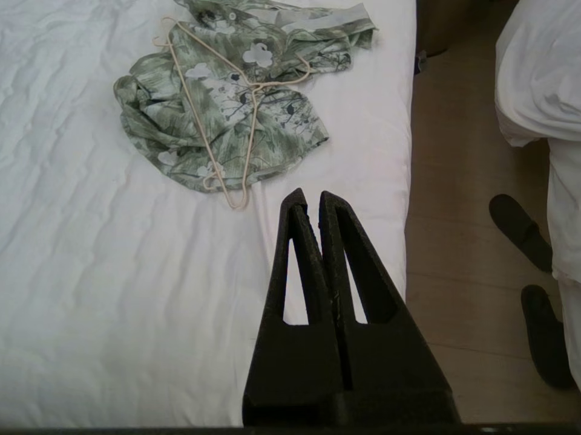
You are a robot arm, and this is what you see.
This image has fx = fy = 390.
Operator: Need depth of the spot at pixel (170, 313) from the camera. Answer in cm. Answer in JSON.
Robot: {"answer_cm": 50.3}
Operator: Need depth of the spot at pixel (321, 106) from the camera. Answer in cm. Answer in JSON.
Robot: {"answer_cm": 67.0}
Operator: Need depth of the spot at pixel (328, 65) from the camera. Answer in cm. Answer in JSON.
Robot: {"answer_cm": 69.6}
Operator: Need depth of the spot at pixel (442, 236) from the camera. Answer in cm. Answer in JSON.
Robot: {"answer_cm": 121.6}
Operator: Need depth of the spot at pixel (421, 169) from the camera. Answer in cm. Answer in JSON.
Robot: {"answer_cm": 132.1}
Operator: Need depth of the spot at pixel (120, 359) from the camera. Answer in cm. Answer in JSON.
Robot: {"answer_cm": 47.6}
